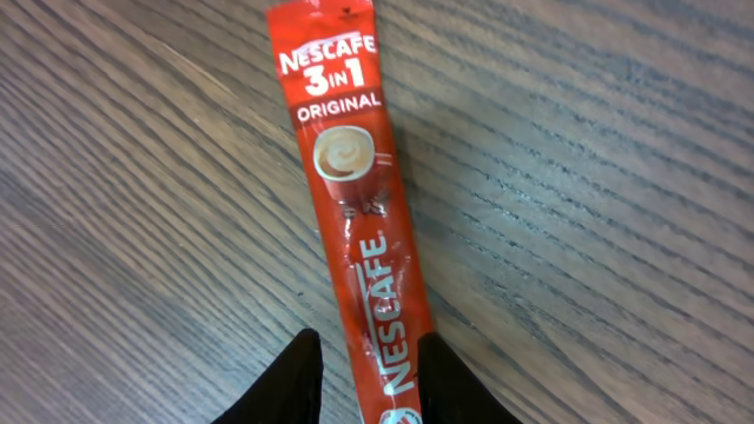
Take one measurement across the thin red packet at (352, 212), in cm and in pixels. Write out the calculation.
Physical size: about 2.6 cm
Edge pixels: (318, 219), (405, 203)
Size in pixels = sqrt((405 - 318)^2 + (219 - 203)^2) = 88 px
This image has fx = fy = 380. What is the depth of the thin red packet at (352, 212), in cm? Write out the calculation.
Depth = focal length * physical size / size in pixels = 380 * 2.6 / 88 = 11.2 cm
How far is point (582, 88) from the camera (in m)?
0.12
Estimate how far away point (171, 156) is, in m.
0.13
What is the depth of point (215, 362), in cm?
13.2
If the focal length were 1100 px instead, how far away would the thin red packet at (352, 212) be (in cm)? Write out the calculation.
Depth = focal length * physical size / size in pixels = 1100 * 2.6 / 88 = 32.5 cm
